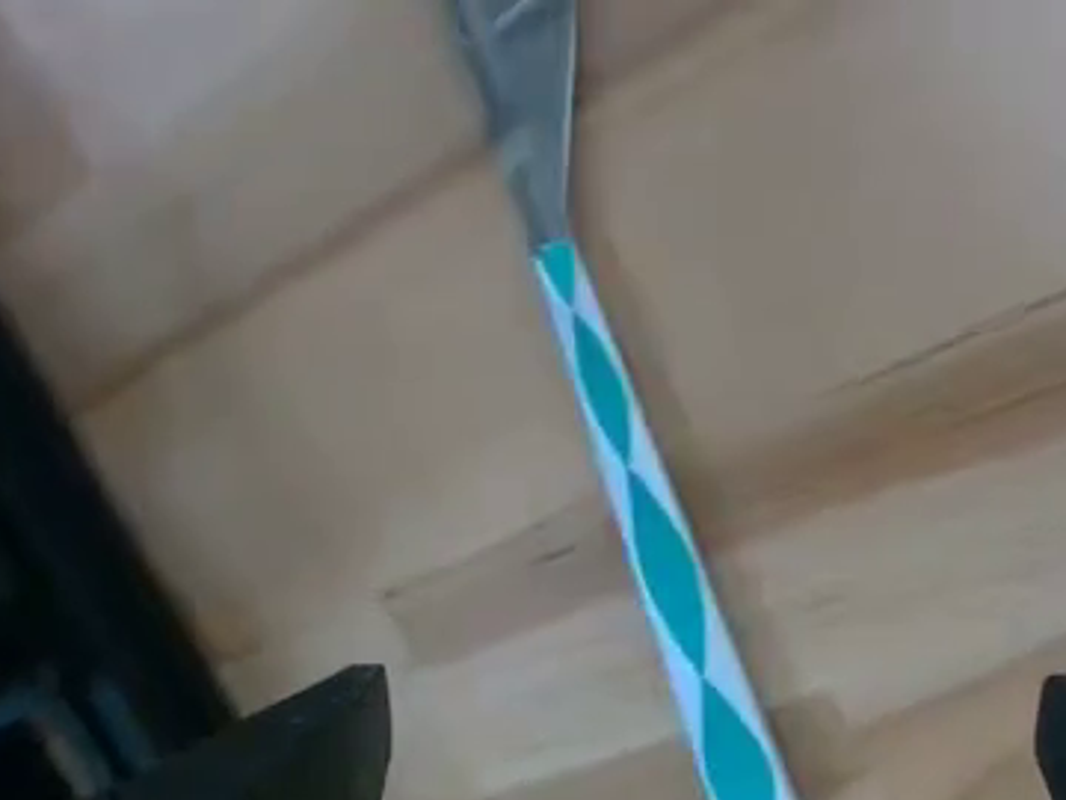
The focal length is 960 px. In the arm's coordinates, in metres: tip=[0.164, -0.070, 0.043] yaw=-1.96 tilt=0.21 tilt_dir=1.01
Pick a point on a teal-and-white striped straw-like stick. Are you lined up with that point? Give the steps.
Teal-and-white striped straw-like stick: at (670, 594)
Spot straight below the gripper: (755, 576)
Gap right in the picture: about -0.013 m
Gap up in the picture: about -0.003 m
Picture right, in the arm's axes = (cos(yaw), sin(yaw)) = (cos(-1.96), sin(-1.96)) = (-0.379, -0.925)
Picture up, in the arm's axes = (-sin(yaw), cos(yaw)) = (0.925, -0.379)
Move = gap right * picture right + gap up * picture up = -0.013 * (-0.379, -0.925) + (-0.003) * (0.925, -0.379) = (0.002, 0.013) m
Goal = tip + move = (0.164, -0.070) + (0.002, 0.013) = (0.166, -0.057) m
Length of the move = sqrt(0.002^2 + 0.013^2) = 0.013 m
Lined up (within 0.02 m)? 0.013 < 0.02, so yes
